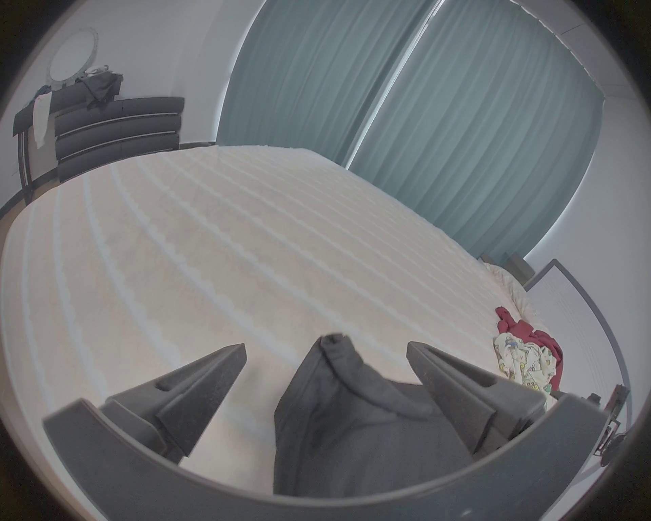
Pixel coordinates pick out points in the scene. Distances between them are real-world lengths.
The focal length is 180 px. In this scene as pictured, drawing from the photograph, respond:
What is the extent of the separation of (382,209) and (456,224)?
0.975 meters

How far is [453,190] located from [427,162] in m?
0.292

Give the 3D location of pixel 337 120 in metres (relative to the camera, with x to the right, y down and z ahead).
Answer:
(0.103, -1.097, 1.160)

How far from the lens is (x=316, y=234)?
0.352 meters

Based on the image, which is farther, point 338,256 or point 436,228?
point 436,228

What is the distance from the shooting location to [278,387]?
0.464ft

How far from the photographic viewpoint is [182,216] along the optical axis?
236 millimetres

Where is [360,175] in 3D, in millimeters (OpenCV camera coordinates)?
(294, -685, 1330)

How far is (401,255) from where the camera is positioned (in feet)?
1.476

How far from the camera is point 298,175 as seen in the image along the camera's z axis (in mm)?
593

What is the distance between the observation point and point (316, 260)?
29.6 centimetres

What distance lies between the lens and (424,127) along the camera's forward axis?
96.7 centimetres

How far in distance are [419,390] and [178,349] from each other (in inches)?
11.16

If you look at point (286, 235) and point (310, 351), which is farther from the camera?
point (286, 235)

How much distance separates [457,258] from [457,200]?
717 mm

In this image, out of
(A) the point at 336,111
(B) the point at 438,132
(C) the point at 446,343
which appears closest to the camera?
(C) the point at 446,343

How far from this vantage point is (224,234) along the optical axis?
251mm

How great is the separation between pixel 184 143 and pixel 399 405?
2447 mm

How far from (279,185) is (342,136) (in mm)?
1109

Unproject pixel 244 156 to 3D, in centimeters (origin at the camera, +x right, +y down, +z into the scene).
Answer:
(-28.7, -36.8, 53.8)

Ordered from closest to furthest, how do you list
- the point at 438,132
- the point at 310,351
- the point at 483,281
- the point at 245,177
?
the point at 310,351
the point at 245,177
the point at 483,281
the point at 438,132

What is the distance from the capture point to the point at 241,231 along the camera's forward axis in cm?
27.1

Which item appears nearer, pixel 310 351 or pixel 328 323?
pixel 310 351
